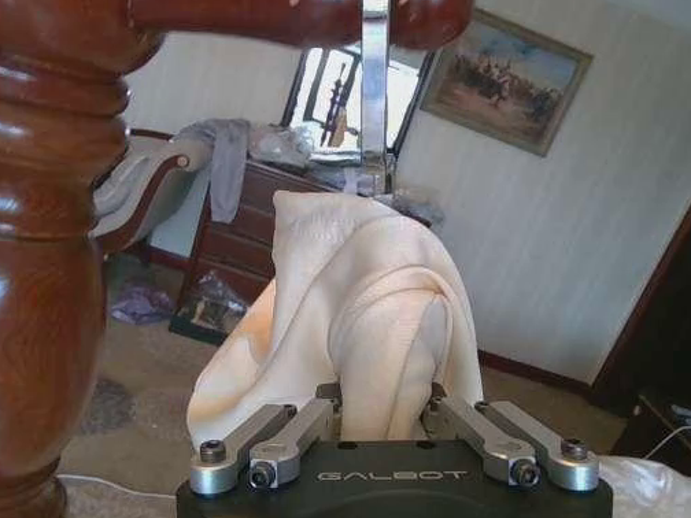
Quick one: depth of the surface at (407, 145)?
325 cm

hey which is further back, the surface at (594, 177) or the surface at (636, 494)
The surface at (594, 177)

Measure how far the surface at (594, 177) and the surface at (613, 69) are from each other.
63 cm

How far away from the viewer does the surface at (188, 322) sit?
281 cm

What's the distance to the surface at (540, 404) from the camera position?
335 cm

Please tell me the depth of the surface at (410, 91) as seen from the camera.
313 cm

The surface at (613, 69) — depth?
313 cm

